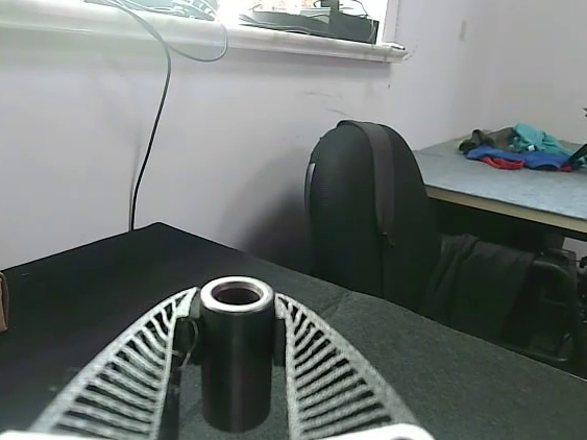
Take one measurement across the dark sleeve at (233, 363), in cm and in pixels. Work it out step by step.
Actual size ≈ 4.2 cm
Edges: (229, 431), (239, 276)
Apparent size = √((239 − 229)² + (431 − 276)²) = 155 px
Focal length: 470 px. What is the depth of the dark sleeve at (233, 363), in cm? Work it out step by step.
Depth = focal length × actual size / apparent size = 470 × 4.2 / 155 = 12.7 cm
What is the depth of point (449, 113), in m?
1.46
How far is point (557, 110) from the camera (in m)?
1.30
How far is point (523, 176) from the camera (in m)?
0.89
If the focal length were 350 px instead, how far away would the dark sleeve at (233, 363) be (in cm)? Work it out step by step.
Depth = focal length × actual size / apparent size = 350 × 4.2 / 155 = 9.5 cm
